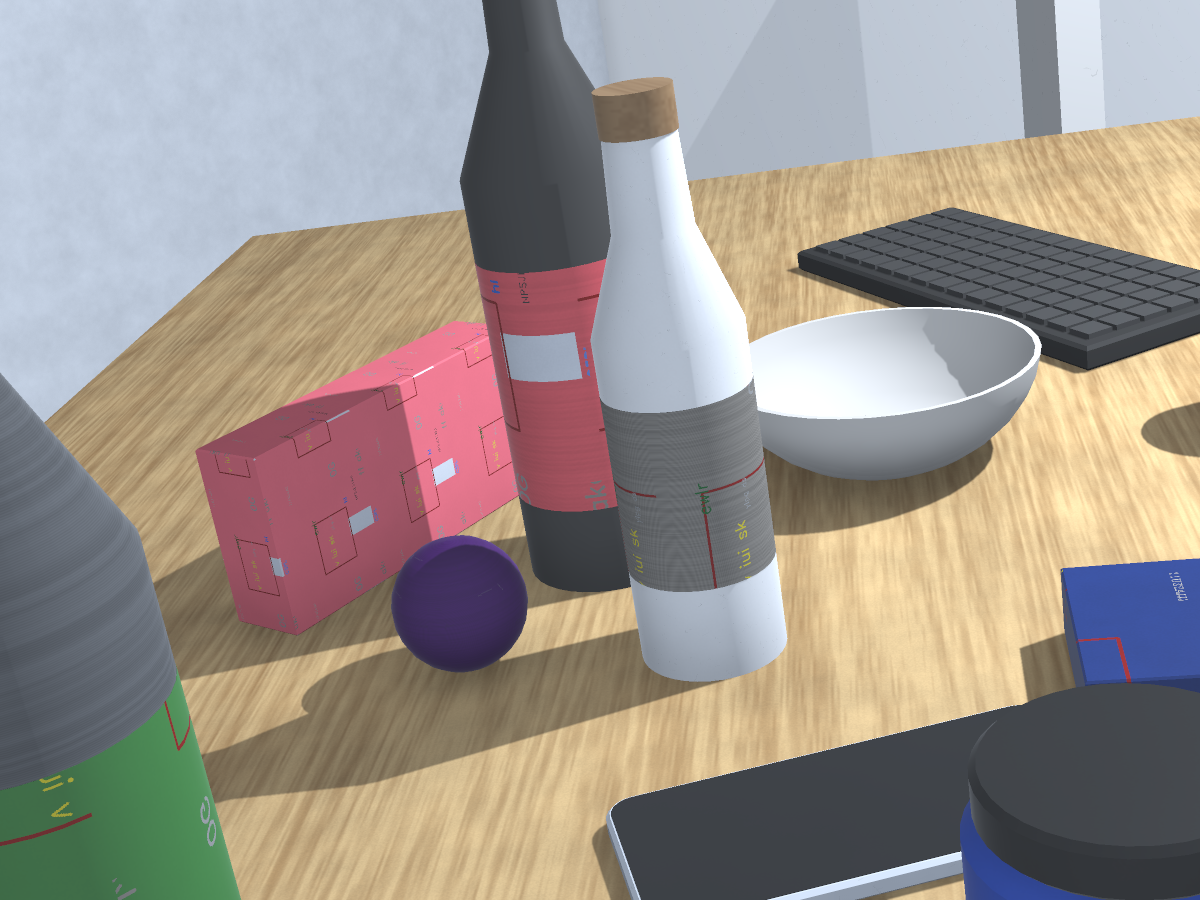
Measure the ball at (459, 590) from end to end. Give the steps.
True size ≈ 5.5 cm
Edge pixels: (459, 535), (459, 671)
Size in the image = 671 − 535 = 136 px
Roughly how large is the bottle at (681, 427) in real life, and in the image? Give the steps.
True size ≈ 23.5 cm
Edge pixels: (634, 79), (715, 680)
Size in the image = √((715 − 634)² + (680 − 79)²) = 606 px
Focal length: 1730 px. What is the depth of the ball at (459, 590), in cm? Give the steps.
Distance from the camera = focal length × true size ÷ size in the image = 1730 × 5.5 ÷ 136 = 70.0 cm
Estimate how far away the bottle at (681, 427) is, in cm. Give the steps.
Distance from the camera = focal length × true size ÷ size in the image = 1730 × 23.5 ÷ 606 = 67.1 cm
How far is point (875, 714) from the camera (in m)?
0.644
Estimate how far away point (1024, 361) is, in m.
0.856
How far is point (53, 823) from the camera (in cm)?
39.3
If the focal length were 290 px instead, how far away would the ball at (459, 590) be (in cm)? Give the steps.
Distance from the camera = focal length × true size ÷ size in the image = 290 × 5.5 ÷ 136 = 11.7 cm
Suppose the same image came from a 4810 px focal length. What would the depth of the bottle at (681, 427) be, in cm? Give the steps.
Distance from the camera = focal length × true size ÷ size in the image = 4810 × 23.5 ÷ 606 = 186.5 cm
